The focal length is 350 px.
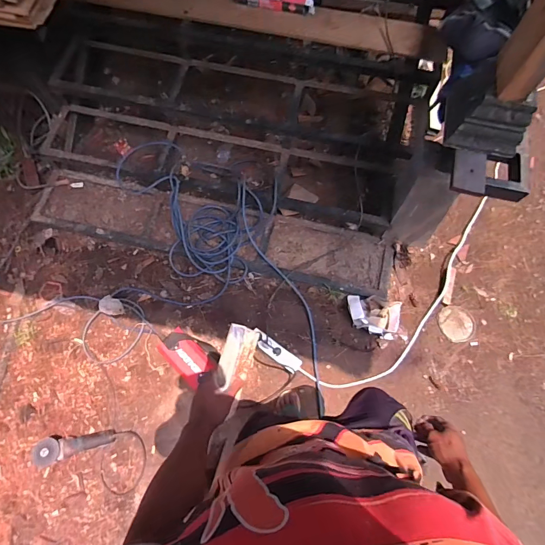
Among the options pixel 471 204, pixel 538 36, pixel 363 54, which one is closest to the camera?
pixel 538 36

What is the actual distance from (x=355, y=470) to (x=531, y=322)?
1.398 meters

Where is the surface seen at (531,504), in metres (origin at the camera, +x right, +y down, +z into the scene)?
(0.878, 0.784, 1.198)

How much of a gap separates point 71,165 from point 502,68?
5.740 ft

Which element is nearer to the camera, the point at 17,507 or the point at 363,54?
the point at 17,507

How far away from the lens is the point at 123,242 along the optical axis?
5.312 feet

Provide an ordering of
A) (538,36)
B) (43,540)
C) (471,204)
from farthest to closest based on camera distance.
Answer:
1. (471,204)
2. (43,540)
3. (538,36)

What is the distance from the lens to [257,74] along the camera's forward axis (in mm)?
1851

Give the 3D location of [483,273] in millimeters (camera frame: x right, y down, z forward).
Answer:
(894, 3, 1496)

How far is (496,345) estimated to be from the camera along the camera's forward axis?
4.504 ft

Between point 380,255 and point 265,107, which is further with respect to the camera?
point 265,107

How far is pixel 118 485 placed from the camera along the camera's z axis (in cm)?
131.7

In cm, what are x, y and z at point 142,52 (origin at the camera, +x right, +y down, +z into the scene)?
(-59.0, -99.6, 160.4)

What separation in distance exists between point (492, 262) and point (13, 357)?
205.0cm

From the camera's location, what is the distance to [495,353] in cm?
136.0

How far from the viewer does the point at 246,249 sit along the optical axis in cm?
154.8

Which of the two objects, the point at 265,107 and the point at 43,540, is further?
the point at 265,107

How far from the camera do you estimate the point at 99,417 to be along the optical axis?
139.6 centimetres

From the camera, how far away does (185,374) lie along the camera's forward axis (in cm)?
129.8

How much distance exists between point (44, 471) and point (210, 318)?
0.829 metres

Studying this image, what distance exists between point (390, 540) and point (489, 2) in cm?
147.1

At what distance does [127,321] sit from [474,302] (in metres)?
1.445

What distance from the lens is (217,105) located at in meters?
1.880
